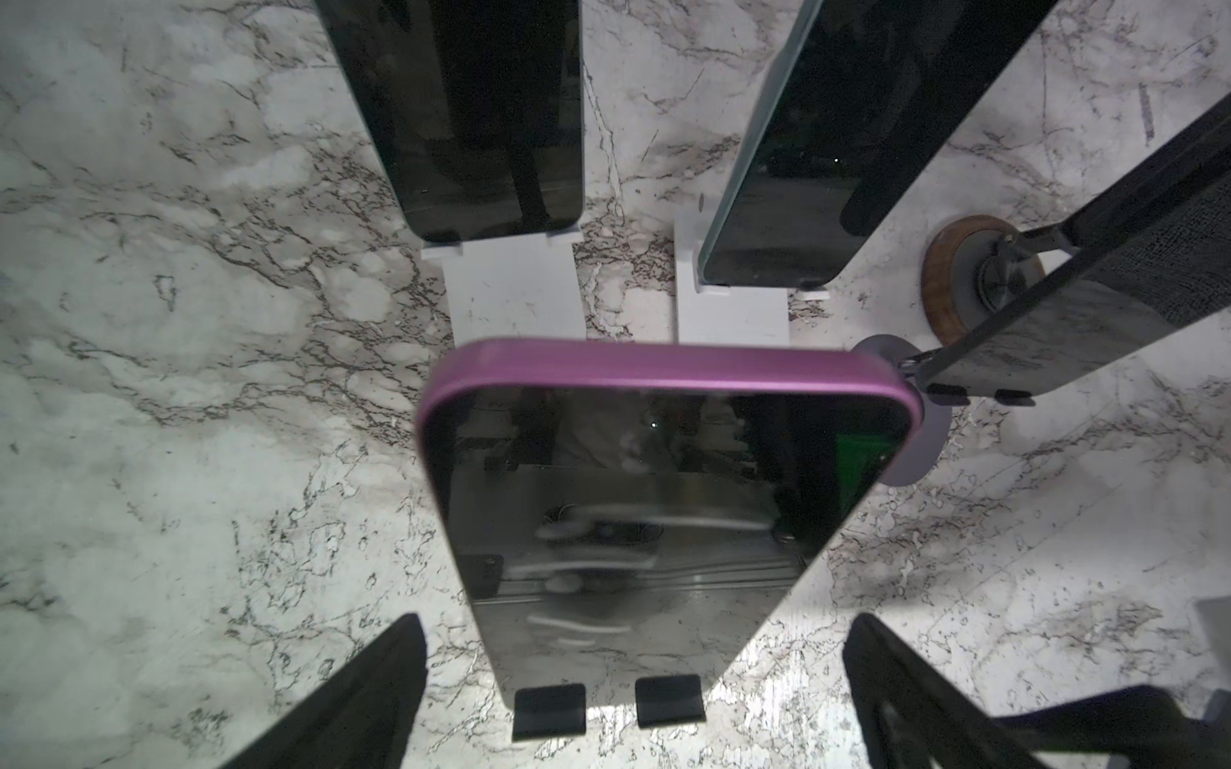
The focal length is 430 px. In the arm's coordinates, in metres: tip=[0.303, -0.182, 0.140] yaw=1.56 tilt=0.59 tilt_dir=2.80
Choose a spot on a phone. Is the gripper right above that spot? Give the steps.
Phone: pixel (647, 479)
Going straight down, the gripper lands at: (627, 629)
Gap right in the picture ≈ -0.004 m
Gap up in the picture ≈ 0.036 m
Picture right, in the arm's axes = (cos(yaw), sin(yaw)) = (cos(1.56), sin(1.56)) = (0.011, 1.000)
Picture up, in the arm's axes = (-sin(yaw), cos(yaw)) = (-1.000, 0.011)
Move = gap right × picture right + gap up × picture up = -0.004 × (0.011, 1.000) + 0.036 × (-1.000, 0.011) = (-0.036, -0.004) m
New position = tip + move = (0.303, -0.182) + (-0.036, -0.004) = (0.267, -0.186) m
Length of the move = √((-0.036)² + (-0.004)²) = 0.036 m
Lined up (within 0.02 m)? 0.036 ≥ 0.02, so no
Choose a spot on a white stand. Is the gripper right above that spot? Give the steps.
White stand: pixel (510, 279)
Going straight down, the gripper lands at: (627, 629)
Gap right in the picture ≈ -0.033 m
Gap up in the picture ≈ 0.115 m
Picture right, in the arm's axes = (cos(yaw), sin(yaw)) = (cos(1.56), sin(1.56)) = (0.011, 1.000)
Picture up, in the arm's axes = (-sin(yaw), cos(yaw)) = (-1.000, 0.011)
Move = gap right × picture right + gap up × picture up = -0.033 × (0.011, 1.000) + 0.115 × (-1.000, 0.011) = (-0.115, -0.032) m
New position = tip + move = (0.303, -0.182) + (-0.115, -0.032) = (0.188, -0.214) m
Length of the move = √((-0.115)² + (-0.032)²) = 0.119 m
Lined up (within 0.02 m)? 0.119 ≥ 0.02, so no
